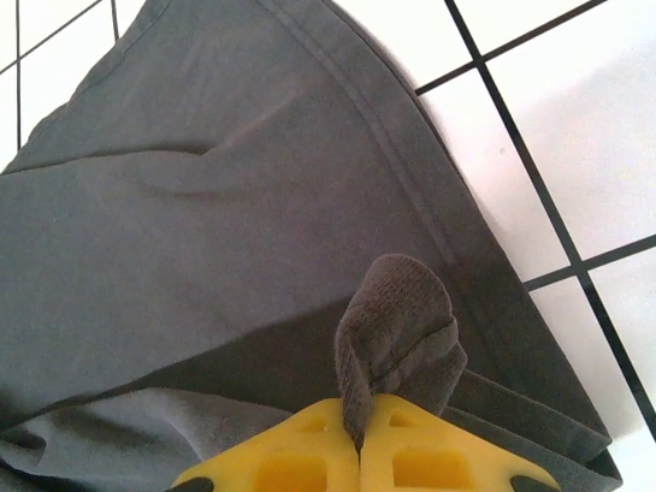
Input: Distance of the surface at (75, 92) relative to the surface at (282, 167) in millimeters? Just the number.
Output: 192
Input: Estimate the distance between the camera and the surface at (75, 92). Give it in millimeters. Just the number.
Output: 330
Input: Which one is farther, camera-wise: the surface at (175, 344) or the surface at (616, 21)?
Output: surface at (175, 344)
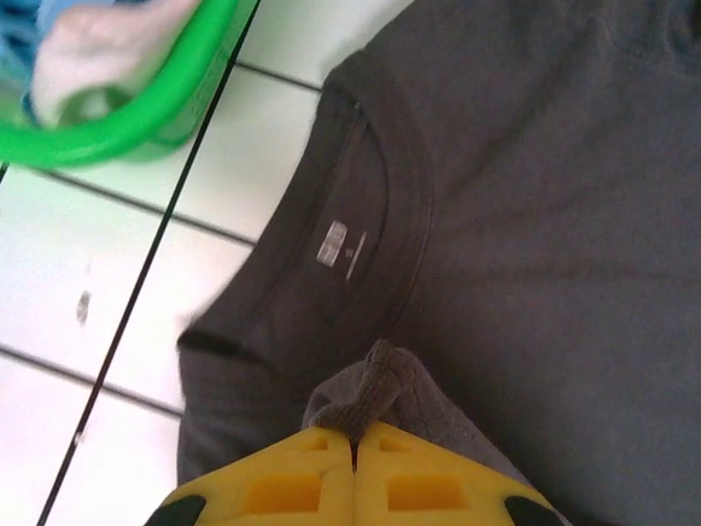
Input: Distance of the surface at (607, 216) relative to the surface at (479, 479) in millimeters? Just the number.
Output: 252
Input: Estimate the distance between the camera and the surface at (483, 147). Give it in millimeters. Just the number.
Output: 281
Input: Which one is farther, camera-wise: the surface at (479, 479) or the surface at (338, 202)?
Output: surface at (338, 202)
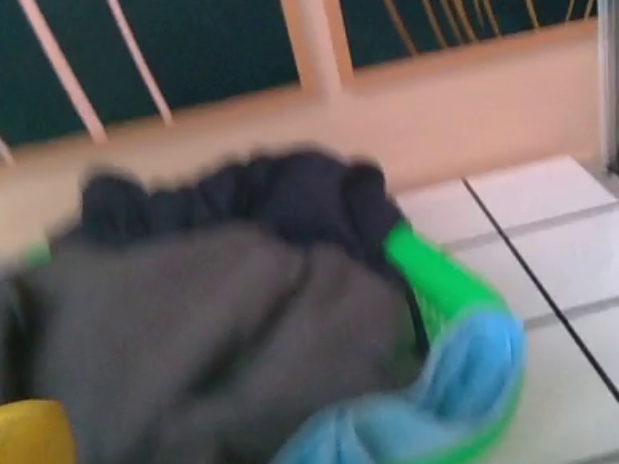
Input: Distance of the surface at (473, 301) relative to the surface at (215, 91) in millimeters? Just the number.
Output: 318
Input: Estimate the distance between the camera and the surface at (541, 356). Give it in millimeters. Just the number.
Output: 343
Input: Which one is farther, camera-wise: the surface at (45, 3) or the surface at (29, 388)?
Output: surface at (45, 3)
